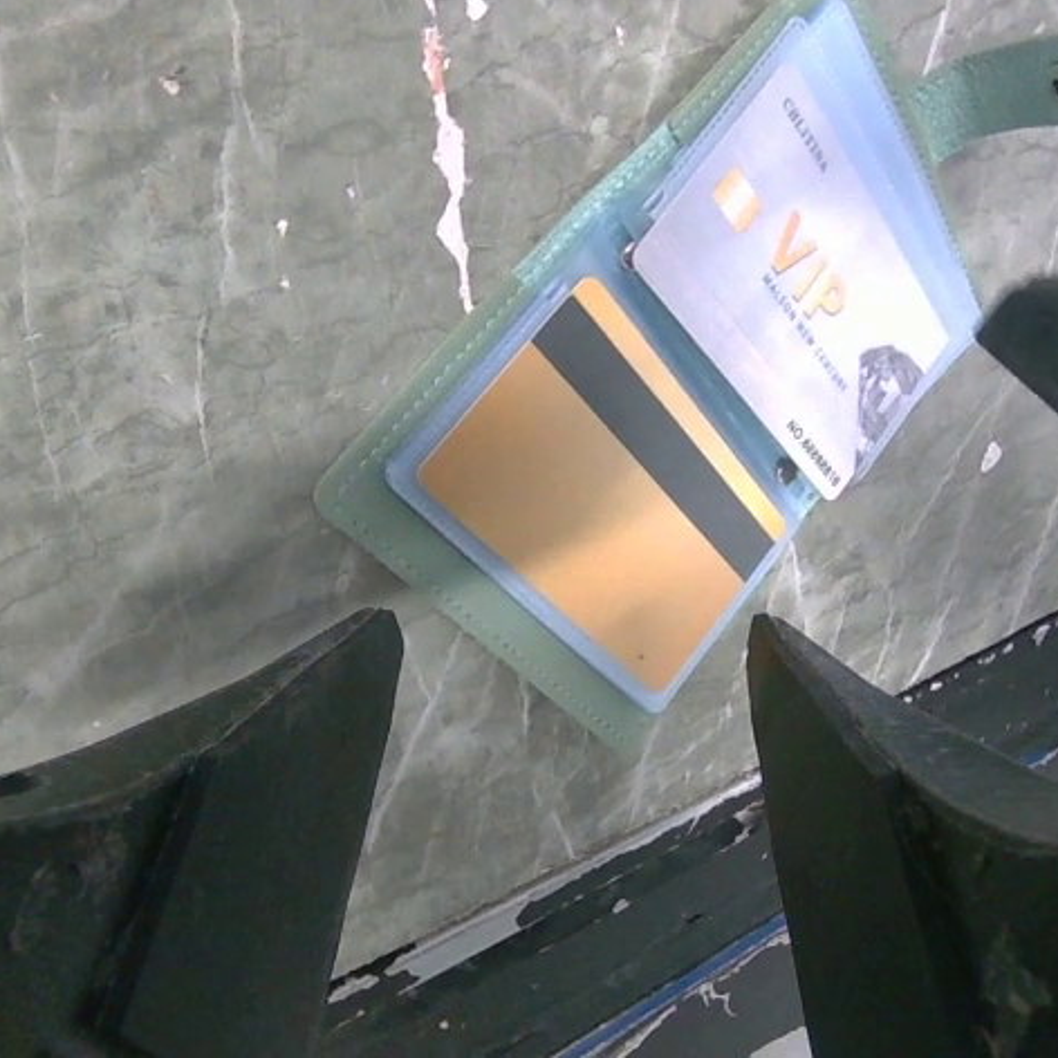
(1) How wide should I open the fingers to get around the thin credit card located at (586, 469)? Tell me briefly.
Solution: roughly 5.5 cm
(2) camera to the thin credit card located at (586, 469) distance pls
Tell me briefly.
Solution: Around 19.1 cm.
